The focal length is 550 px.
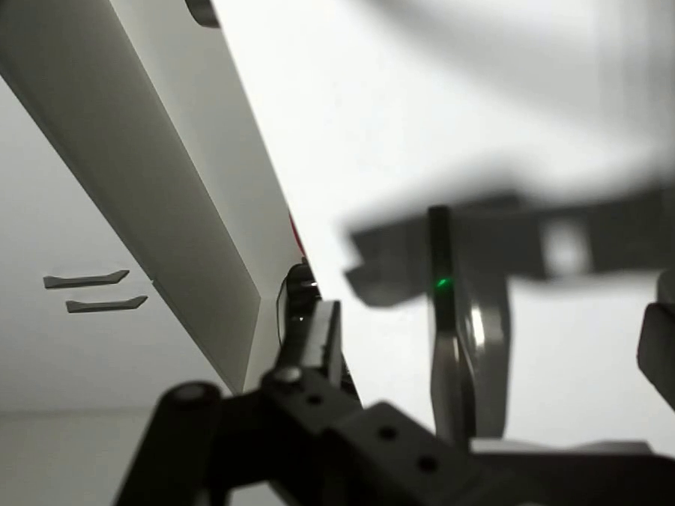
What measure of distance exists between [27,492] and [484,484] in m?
1.67

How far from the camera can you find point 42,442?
151.2cm

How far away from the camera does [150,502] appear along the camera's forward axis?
0.08 metres

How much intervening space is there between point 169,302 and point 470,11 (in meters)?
1.09

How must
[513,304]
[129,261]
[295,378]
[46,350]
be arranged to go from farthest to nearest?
[46,350], [129,261], [513,304], [295,378]

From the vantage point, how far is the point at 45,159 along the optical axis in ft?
2.80

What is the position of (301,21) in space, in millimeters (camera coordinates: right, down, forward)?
(-8, -50, 120)

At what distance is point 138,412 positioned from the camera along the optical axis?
4.998 ft

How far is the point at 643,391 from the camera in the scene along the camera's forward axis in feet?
0.68

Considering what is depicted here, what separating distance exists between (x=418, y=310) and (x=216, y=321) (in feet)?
3.89

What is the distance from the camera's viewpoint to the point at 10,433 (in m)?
1.54

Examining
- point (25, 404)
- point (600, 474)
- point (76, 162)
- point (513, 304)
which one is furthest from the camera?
point (25, 404)

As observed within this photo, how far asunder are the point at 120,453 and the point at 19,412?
0.33m

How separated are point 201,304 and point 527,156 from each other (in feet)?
3.84

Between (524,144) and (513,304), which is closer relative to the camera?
(524,144)

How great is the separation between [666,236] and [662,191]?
0.056ft

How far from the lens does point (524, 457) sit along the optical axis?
91 mm

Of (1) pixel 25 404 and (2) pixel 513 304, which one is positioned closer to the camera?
(2) pixel 513 304

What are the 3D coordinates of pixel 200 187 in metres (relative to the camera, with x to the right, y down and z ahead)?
(-0.296, -0.143, 1.229)

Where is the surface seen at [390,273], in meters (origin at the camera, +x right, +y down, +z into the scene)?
(0.017, 0.006, 0.169)

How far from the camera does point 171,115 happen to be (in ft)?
3.62

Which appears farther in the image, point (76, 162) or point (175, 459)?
point (76, 162)

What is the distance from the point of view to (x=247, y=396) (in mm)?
117
